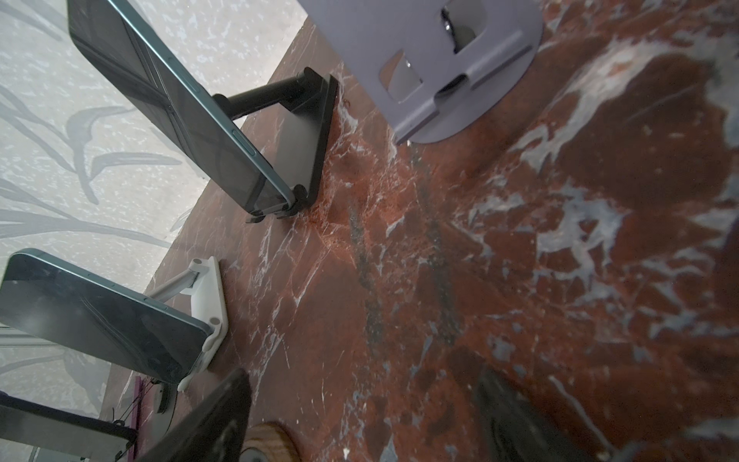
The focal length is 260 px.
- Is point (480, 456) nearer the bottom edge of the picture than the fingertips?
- Yes.
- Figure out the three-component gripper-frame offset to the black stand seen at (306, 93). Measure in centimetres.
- 4.5 cm left, then 8.7 cm up, then 20.2 cm forward.
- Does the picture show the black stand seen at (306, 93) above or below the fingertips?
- Above.
